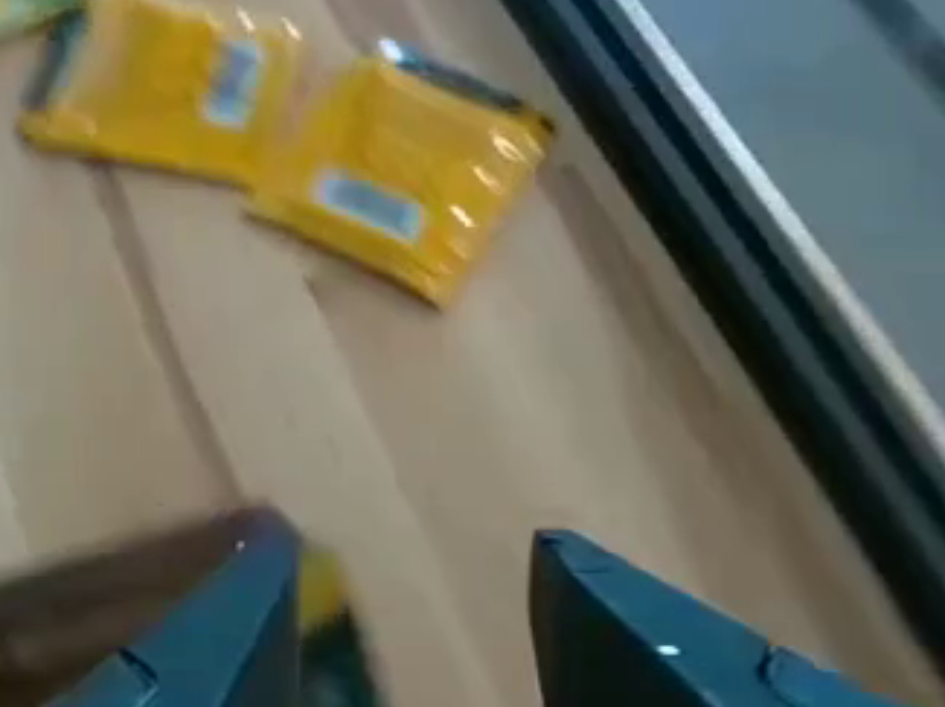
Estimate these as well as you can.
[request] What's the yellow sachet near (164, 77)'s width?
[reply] Somewhere near 7.6 cm.
